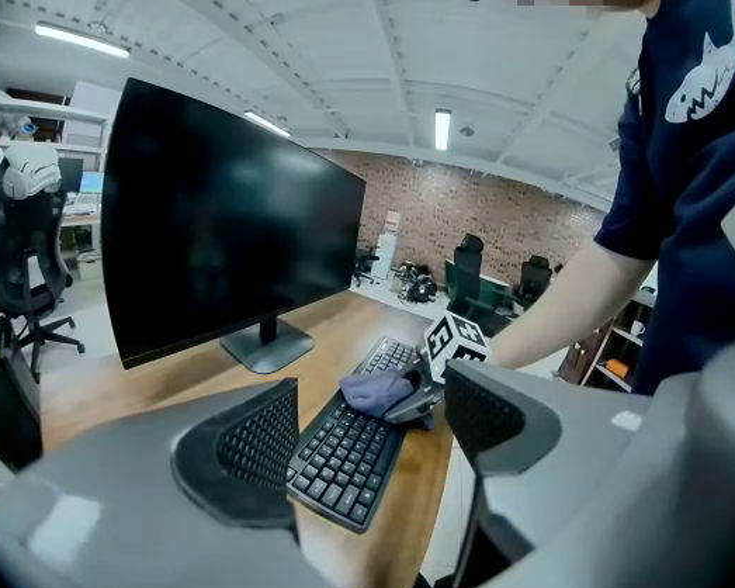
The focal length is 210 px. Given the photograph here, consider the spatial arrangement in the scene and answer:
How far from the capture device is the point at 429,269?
13.761 feet

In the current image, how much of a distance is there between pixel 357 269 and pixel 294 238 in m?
3.173

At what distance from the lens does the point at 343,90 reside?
2.287 metres

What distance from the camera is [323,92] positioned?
237.8cm

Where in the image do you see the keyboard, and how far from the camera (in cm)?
(347,453), 27.6 cm

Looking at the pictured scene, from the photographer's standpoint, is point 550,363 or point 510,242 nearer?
point 550,363

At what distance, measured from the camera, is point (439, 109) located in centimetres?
185.3

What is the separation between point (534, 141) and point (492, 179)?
47.04 inches

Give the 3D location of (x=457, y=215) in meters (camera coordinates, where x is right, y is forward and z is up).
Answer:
(1.774, 3.780, 1.501)

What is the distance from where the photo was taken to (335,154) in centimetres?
413.1

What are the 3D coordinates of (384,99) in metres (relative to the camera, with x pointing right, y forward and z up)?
(0.252, 2.364, 2.862)

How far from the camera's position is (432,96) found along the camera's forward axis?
2051 mm

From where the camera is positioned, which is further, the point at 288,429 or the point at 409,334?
the point at 409,334

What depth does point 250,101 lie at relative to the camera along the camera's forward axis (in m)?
2.696

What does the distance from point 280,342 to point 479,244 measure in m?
1.991

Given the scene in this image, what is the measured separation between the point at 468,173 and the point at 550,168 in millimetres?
1592

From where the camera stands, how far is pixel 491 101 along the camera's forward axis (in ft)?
5.839

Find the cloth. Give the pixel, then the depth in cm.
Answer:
(374,393), 35.4 cm

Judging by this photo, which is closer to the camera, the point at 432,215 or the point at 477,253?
the point at 477,253
